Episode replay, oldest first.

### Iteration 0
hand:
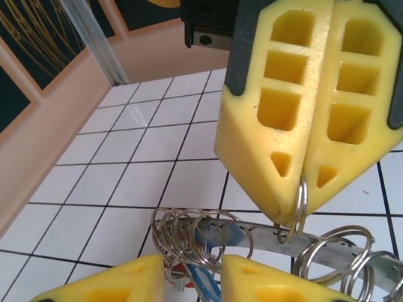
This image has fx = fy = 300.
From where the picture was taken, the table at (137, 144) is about 58.9cm away.
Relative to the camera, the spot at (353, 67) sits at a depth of 8.3cm.
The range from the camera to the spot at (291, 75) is 8.7cm.

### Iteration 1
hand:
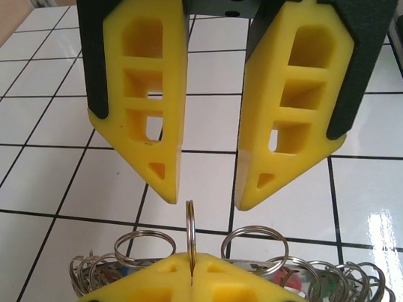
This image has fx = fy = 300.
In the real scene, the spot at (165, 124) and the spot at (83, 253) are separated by 26.8cm, point to point.
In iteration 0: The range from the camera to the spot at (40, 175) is 62.4cm.

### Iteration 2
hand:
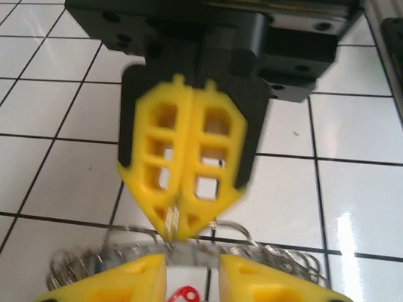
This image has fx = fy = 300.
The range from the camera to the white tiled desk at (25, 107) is 38.1cm.
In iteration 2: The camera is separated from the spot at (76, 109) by 37.4cm.
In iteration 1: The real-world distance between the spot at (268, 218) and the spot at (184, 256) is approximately 22.5cm.

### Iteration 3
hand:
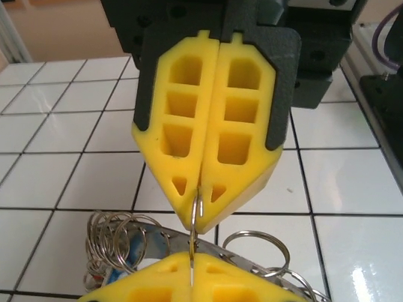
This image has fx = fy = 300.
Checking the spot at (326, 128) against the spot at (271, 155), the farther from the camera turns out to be the spot at (326, 128).
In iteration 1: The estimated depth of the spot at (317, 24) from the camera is 7.6cm.
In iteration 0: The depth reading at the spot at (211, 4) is 11.9cm.
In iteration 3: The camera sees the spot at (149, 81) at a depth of 10.0cm.
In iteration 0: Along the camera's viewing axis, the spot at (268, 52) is 8.3cm out.
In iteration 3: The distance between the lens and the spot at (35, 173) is 40.1cm.
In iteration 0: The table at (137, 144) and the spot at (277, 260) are 35.8cm apart.
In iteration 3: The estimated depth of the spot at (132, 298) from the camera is 6.9cm.
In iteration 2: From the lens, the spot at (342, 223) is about 27.7cm away.
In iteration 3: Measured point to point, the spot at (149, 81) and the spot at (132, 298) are 6.7cm apart.
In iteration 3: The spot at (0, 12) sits 65.8cm from the camera.
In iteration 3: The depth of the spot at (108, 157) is 41.0cm.
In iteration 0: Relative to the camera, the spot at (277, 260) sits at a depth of 33.8cm.
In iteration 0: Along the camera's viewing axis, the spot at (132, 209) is 46.4cm out.
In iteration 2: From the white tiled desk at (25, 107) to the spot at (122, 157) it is 34.3cm.
